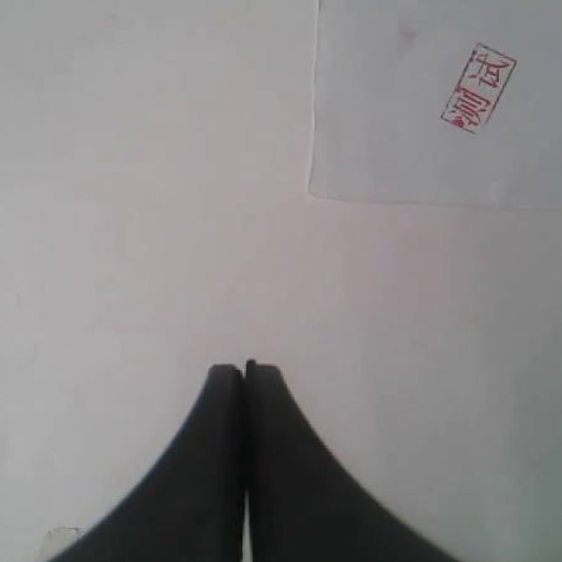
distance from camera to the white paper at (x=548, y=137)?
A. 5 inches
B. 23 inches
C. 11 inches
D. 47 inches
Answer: C. 11 inches
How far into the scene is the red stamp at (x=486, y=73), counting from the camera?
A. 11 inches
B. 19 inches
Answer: A. 11 inches
